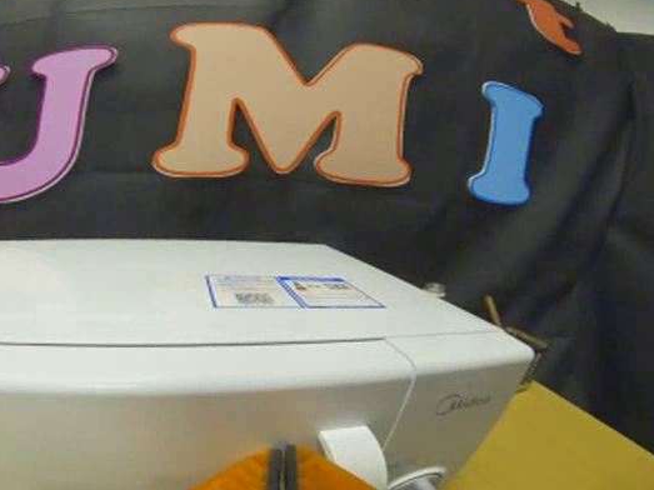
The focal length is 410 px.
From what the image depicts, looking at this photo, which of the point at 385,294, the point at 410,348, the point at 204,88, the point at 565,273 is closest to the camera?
the point at 410,348

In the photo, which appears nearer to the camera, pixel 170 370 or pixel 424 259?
pixel 170 370

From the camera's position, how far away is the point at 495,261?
2.104ft

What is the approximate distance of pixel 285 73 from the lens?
19.70 inches

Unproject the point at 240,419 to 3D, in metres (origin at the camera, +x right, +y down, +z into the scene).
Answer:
(-0.028, 0.066, 0.119)

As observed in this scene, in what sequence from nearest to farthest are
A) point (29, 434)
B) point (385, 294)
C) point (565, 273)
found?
point (29, 434) < point (385, 294) < point (565, 273)

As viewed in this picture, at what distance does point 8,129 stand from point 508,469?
2.598 feet

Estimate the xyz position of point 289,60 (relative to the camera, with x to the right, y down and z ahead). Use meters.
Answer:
(-0.042, -0.293, 0.498)

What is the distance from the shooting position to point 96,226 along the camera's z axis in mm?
467

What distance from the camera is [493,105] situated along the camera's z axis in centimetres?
58.7

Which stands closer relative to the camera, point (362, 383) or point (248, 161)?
point (362, 383)

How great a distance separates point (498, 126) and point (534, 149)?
0.094 meters

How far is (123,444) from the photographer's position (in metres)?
0.104

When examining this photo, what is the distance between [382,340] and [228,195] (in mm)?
406

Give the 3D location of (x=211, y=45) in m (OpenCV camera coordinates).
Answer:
(-0.138, -0.309, 0.455)

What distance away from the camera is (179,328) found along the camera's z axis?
0.146 meters

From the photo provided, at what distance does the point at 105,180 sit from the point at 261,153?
0.692ft

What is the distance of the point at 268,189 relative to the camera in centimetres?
53.7

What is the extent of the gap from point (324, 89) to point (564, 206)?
0.480 m

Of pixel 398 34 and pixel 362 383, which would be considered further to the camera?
pixel 398 34

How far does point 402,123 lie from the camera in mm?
571

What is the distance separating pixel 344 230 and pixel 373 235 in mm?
45

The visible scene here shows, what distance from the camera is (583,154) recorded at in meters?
0.604
